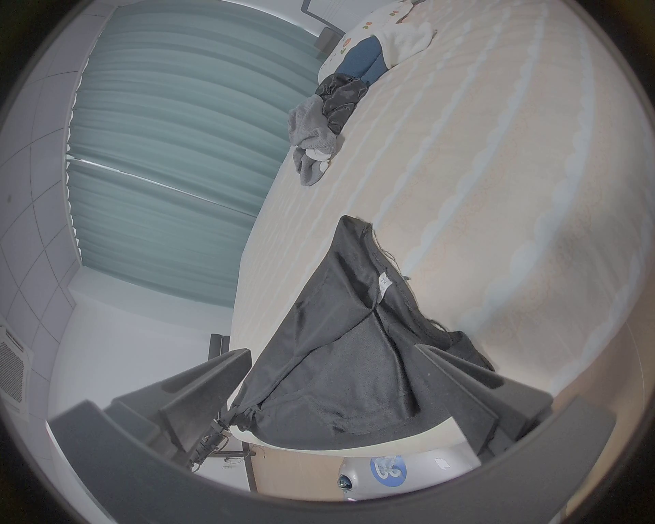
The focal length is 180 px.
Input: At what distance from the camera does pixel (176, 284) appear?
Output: 76.1 in from the camera.
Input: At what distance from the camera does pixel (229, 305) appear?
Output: 96.1 in from the camera.
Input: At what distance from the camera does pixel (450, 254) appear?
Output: 5.0 in from the camera.
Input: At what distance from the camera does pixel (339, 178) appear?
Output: 12.7 in from the camera.
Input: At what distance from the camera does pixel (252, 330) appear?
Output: 23.0 in from the camera.
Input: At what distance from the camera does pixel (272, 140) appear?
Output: 50.0 in from the camera.
